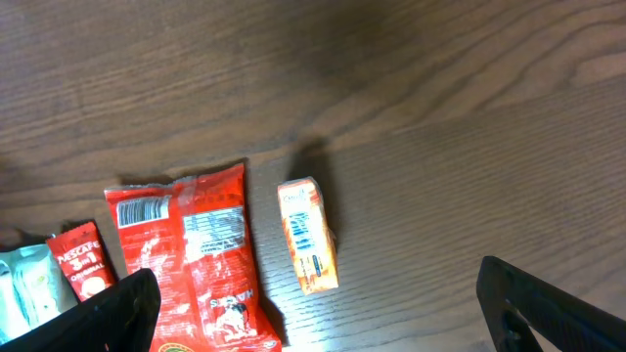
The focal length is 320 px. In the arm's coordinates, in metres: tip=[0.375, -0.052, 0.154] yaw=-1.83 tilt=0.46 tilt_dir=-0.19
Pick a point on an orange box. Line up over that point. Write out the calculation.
Orange box: at (305, 226)
Going straight down, the gripper lands at: (316, 233)
Gap right in the picture ≈ -0.008 m
Gap up in the picture ≈ 0.005 m
Picture right, in the arm's axes = (cos(yaw), sin(yaw)) = (cos(-1.83), sin(-1.83)) = (-0.256, -0.967)
Picture up, in the arm's axes = (-sin(yaw), cos(yaw)) = (0.967, -0.256)
Move = gap right · picture right + gap up · picture up = -0.008 · (-0.256, -0.967) + 0.005 · (0.967, -0.256) = (0.007, 0.006) m
Target = tip + move = (0.375, -0.052) + (0.007, 0.006) = (0.382, -0.046) m
Length of the move = √(0.007² + 0.006²) = 0.009 m
Lined up before the move (within 0.02 m)? 0.009 < 0.02, so yes
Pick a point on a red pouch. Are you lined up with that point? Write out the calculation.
Red pouch: at (74, 245)
Going straight down, the gripper lands at: (316, 233)
Gap right in the picture ≈ -0.200 m
Gap up in the picture ≈ -0.020 m
Picture right, in the arm's axes = (cos(yaw), sin(yaw)) = (cos(-1.83), sin(-1.83)) = (-0.256, -0.967)
Picture up, in the arm's axes = (-sin(yaw), cos(yaw)) = (0.967, -0.256)
Move = gap right · picture right + gap up · picture up = -0.200 · (-0.256, -0.967) + (-0.020) · (0.967, -0.256) = (0.032, 0.199) m
Target = tip + move = (0.375, -0.052) + (0.032, 0.199) = (0.407, 0.147) m
Length of the move = √(0.032² + 0.199²) = 0.202 m
Lined up (within 0.02 m)? 0.202 ≥ 0.02, so no
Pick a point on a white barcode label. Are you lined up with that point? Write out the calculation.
White barcode label: at (140, 210)
Going straight down, the gripper lands at: (316, 233)
Gap right in the picture ≈ -0.131 m
Gap up in the picture ≈ 0.012 m
Picture right, in the arm's axes = (cos(yaw), sin(yaw)) = (cos(-1.83), sin(-1.83)) = (-0.256, -0.967)
Picture up, in the arm's axes = (-sin(yaw), cos(yaw)) = (0.967, -0.256)
Move = gap right · picture right + gap up · picture up = -0.131 · (-0.256, -0.967) + 0.012 · (0.967, -0.256) = (0.045, 0.124) m
Target = tip + move = (0.375, -0.052) + (0.045, 0.124) = (0.420, 0.072) m
Length of the move = √(0.045² + 0.124²) = 0.132 m
Lined up (within 0.02 m)? 0.132 ≥ 0.02, so no
